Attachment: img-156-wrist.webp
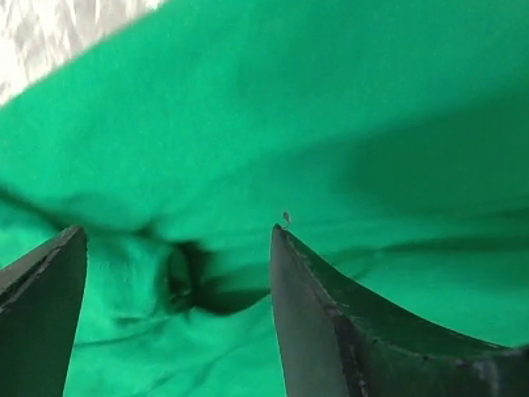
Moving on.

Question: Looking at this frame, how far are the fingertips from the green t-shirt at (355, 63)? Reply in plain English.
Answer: The separation between the fingertips and the green t-shirt at (355, 63) measures 7.5 cm.

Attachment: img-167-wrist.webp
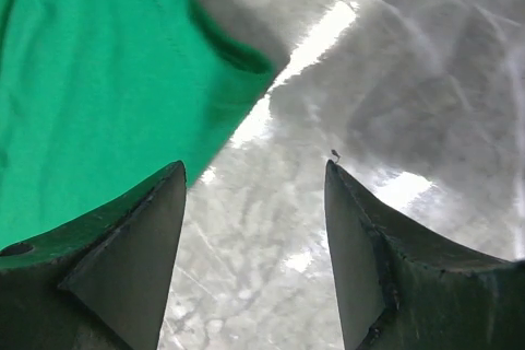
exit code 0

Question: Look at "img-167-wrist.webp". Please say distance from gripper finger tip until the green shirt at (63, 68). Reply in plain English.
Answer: The green shirt at (63, 68) is located 11.9 cm from the end effector's fingertips.

